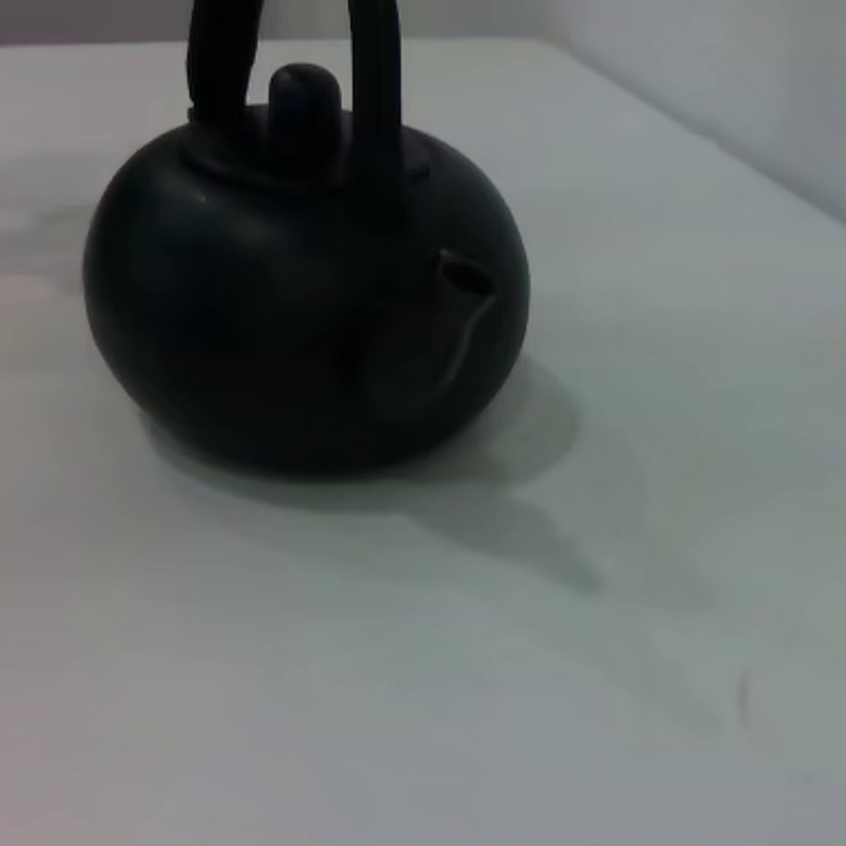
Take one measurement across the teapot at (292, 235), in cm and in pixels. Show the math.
Actual size ≈ 12.1 cm
Edge pixels: (89, 235), (518, 235)
Apparent size = 518 - 89 = 429 px
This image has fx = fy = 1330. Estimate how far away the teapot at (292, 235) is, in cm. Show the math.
Distance = focal length × actual size / apparent size = 1330 × 12.1 / 429 = 37.5 cm
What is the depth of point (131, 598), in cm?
34.7
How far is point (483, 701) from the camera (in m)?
0.323
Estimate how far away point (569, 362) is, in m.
0.480
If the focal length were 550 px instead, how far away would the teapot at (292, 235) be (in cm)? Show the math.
Distance = focal length × actual size / apparent size = 550 × 12.1 / 429 = 15.5 cm
